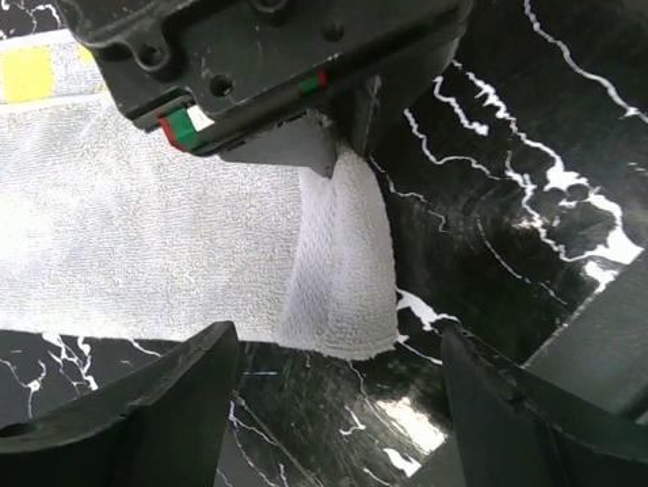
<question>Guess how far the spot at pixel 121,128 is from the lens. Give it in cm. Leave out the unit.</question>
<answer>23.2</answer>
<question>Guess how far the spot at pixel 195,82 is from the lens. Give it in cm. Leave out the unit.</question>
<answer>8.8</answer>
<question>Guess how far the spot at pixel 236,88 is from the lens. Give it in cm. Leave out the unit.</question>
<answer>8.8</answer>
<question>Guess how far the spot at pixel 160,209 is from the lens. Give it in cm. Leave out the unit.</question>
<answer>22.3</answer>
